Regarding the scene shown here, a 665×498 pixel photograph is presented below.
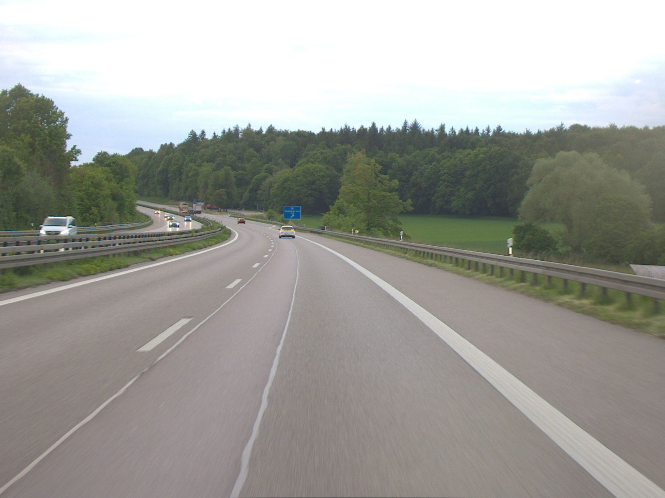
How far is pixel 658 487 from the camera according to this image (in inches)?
325

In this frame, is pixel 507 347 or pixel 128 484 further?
pixel 507 347

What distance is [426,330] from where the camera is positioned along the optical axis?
66.4 feet

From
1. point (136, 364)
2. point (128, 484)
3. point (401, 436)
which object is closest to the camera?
point (128, 484)

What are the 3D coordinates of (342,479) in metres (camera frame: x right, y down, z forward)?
(0.06, 1.35, 8.37)

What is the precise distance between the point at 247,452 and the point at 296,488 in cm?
134

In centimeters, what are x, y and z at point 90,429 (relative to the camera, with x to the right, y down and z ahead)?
(-177, 131, 1041)

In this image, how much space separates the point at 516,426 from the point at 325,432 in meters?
1.45

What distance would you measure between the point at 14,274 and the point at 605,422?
79.6ft

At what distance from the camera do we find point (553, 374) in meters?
14.3

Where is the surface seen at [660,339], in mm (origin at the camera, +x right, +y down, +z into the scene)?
(4382, 1199, 19027)

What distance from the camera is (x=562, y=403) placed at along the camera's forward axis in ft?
39.8

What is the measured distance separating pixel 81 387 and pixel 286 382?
1942 mm

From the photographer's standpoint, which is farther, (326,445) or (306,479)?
(326,445)

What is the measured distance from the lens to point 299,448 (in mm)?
9578

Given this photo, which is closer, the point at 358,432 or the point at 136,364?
the point at 358,432

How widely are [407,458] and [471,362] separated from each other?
253 inches

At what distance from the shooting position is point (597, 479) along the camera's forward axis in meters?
8.52

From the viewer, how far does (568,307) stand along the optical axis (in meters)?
26.0

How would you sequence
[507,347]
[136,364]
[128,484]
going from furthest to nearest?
[507,347], [136,364], [128,484]

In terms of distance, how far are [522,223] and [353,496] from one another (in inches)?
1241

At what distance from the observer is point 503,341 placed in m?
18.4

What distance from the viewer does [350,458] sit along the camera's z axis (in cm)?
919
